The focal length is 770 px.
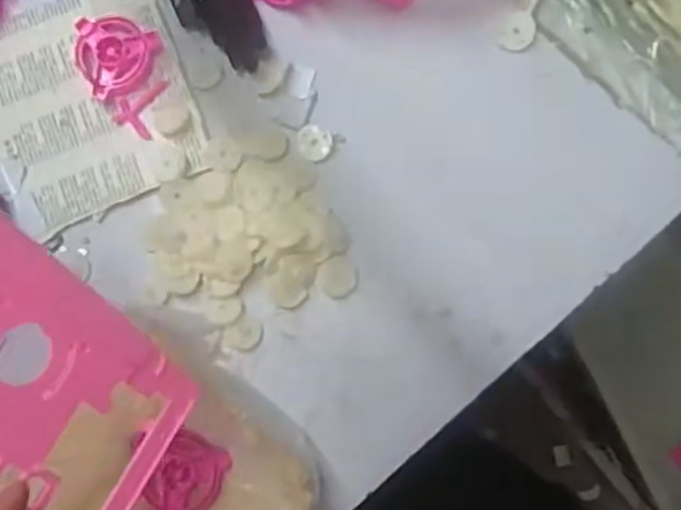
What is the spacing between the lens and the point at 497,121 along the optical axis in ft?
1.581

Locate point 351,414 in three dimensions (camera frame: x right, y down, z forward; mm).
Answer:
(6, 96, 461)

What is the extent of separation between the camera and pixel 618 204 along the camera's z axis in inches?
18.66

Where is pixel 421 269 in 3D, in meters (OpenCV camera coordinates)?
(0.049, 0.009, 0.471)

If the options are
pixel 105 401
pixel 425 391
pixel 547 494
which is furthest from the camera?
pixel 547 494

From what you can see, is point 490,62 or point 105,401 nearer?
point 105,401

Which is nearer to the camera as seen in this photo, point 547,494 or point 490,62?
point 490,62

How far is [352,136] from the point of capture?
1.595 ft

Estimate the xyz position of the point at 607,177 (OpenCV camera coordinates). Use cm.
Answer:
(16.1, -4.6, 47.7)

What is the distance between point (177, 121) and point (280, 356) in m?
0.163

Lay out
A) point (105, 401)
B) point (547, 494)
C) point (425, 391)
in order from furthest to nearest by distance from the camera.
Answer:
point (547, 494), point (425, 391), point (105, 401)

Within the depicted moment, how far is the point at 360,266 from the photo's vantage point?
47.2 cm

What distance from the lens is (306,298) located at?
47.1cm

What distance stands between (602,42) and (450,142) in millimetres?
111

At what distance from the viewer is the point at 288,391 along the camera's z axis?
0.465 m

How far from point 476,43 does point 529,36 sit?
32mm

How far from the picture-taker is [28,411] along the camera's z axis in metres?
0.301

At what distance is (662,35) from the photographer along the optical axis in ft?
1.564

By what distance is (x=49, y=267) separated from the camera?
0.303 meters

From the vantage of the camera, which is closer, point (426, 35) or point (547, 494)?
point (426, 35)

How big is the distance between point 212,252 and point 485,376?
0.179m

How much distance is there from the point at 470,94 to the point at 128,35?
221 millimetres

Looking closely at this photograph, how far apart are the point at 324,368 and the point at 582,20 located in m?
0.269
